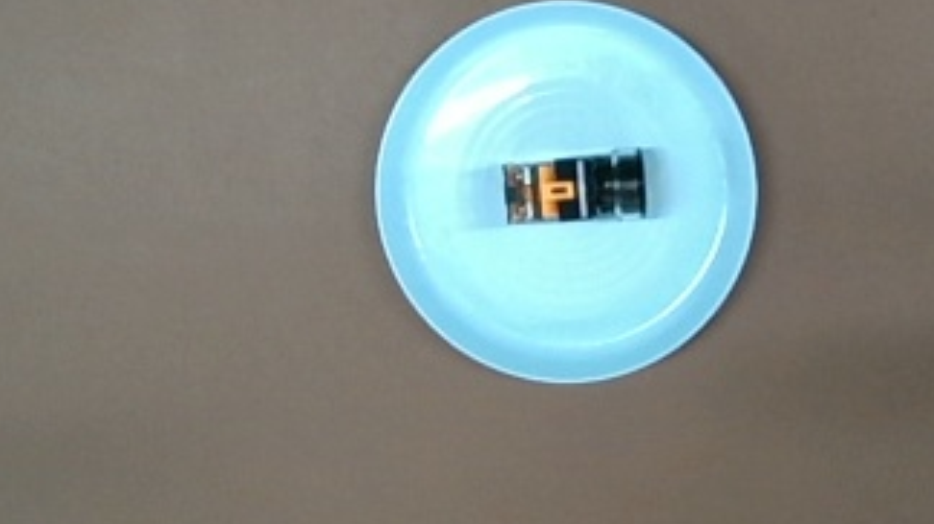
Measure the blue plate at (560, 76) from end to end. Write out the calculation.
Actual size: about 18.6 cm
Edge pixels: (566, 1), (566, 381)
Apparent size = 381 - 1 = 380 px
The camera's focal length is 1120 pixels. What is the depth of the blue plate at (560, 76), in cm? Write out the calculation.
Distance from the camera = focal length * actual size / apparent size = 1120 * 18.6 / 380 = 54.8 cm
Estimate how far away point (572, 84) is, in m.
0.544
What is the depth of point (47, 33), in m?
0.569
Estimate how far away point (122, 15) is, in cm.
56.5
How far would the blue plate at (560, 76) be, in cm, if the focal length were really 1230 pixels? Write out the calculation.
Distance from the camera = focal length * actual size / apparent size = 1230 * 18.6 / 380 = 60.2 cm
